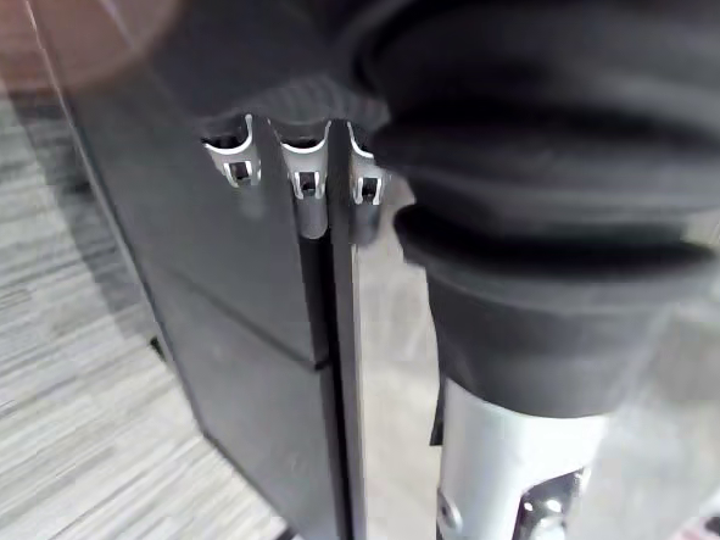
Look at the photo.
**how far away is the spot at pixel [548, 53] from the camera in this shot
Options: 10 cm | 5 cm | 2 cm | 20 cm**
5 cm

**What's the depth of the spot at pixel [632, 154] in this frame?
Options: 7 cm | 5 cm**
5 cm

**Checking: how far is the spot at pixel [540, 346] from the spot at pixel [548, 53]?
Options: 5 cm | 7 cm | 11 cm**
5 cm

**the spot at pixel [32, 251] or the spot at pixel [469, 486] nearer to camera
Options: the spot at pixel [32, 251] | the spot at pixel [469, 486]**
the spot at pixel [469, 486]

